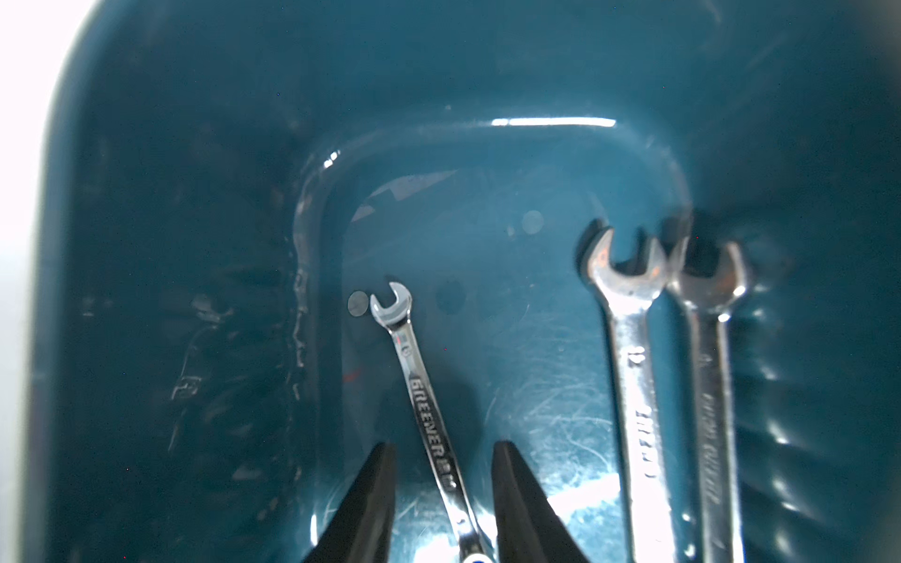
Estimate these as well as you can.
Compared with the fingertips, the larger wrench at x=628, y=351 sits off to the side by 6 centimeters to the right.
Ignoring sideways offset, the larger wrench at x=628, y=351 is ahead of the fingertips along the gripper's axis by 2 centimeters.
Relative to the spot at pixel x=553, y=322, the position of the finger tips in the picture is lower.
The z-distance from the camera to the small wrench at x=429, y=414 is 11 centimeters.
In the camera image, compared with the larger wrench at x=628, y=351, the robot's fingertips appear lower.
